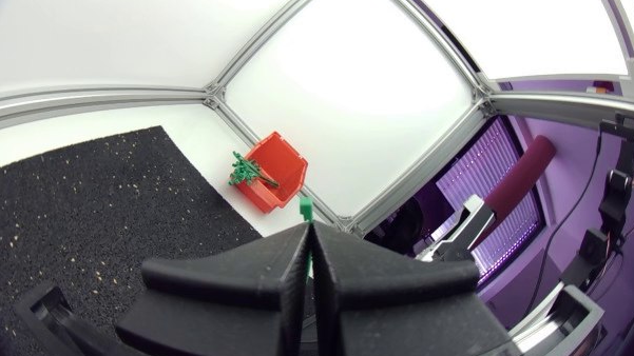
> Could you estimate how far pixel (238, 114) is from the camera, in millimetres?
About 815 mm.
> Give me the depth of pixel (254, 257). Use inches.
About 2.3 in.
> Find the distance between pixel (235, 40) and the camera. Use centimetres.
About 64.1 cm.
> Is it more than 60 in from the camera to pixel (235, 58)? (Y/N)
N.
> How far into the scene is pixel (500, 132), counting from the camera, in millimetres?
About 2324 mm.
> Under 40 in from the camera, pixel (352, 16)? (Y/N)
Y.
